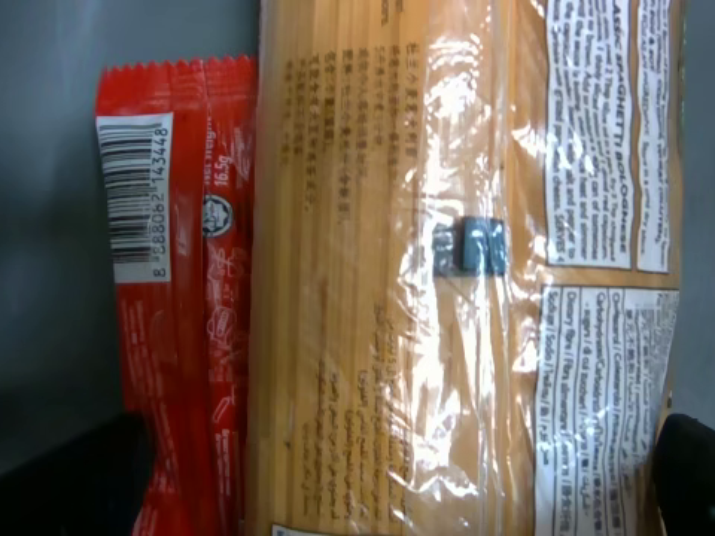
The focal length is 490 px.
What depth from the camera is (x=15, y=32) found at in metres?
0.096

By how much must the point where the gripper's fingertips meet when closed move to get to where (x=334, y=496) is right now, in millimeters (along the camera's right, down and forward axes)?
(-10, -3, -28)

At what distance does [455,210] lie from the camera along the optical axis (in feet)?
0.220

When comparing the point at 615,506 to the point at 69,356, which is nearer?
the point at 615,506

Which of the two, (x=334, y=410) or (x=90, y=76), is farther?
(x=90, y=76)

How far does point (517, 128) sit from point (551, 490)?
55 mm

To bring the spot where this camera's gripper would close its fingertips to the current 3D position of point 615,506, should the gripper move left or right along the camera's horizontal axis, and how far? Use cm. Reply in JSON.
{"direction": "right", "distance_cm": 3.6}

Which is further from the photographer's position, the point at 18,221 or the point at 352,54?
the point at 18,221

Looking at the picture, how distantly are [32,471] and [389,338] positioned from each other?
0.182 ft

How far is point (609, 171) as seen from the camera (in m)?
0.074

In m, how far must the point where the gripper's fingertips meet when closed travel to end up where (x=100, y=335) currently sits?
0.061

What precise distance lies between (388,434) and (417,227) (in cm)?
2.9

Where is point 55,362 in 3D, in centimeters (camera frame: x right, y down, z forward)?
(-5.9, 1.8, 9.8)

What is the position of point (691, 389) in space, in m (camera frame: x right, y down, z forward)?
(0.079, 0.029, 0.108)

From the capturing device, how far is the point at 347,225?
0.068 metres

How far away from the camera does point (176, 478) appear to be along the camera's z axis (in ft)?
0.304

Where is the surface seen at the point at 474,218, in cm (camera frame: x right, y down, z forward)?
(1.7, -0.7, 6.8)

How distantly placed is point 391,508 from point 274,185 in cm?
4.9

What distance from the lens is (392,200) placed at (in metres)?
0.066

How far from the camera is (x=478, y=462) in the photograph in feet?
0.222

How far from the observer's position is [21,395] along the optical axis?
9.8cm

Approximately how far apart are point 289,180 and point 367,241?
15 millimetres

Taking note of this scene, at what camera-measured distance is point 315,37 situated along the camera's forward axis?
7.0 centimetres
